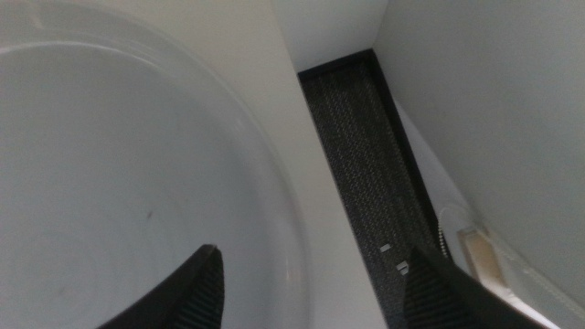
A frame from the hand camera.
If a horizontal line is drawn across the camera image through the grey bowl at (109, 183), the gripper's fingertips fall below it.
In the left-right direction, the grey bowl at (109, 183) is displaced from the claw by 8.0 centimeters to the left.
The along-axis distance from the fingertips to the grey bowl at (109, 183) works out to 5.3 centimeters.
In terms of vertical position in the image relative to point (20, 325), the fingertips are further up.
